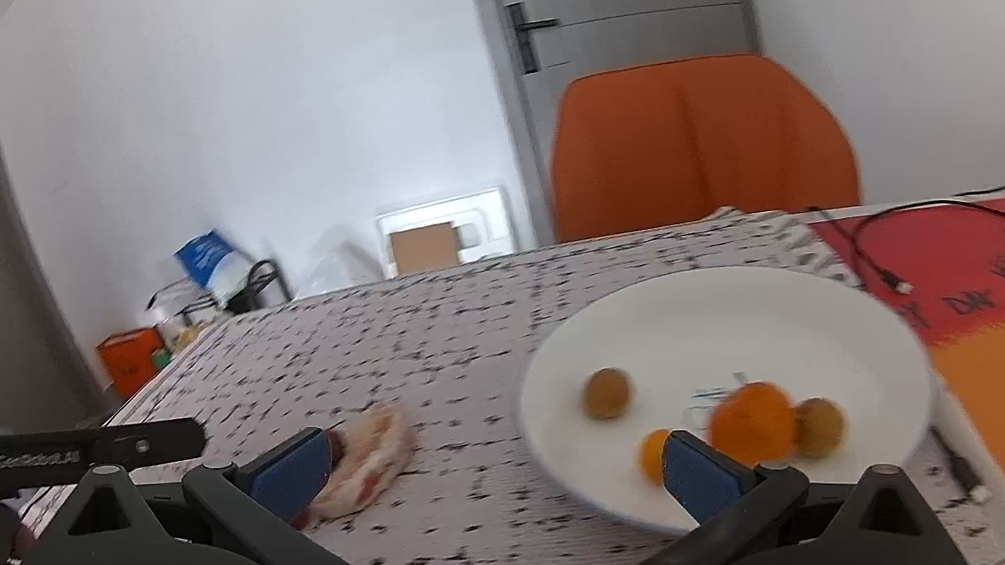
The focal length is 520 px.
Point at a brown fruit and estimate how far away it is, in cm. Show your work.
Location: (608, 394)
Edges: (606, 368), (606, 419)
Size in the image = 419 − 368 = 51 px
True size ≈ 2.6 cm
Depth = focal length × true size ÷ size in the image = 520 × 2.6 ÷ 51 = 26.5 cm
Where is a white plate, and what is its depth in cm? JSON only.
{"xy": [693, 334], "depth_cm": 30.0}
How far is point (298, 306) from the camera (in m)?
0.568
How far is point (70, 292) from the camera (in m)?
2.161
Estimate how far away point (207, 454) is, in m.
0.328
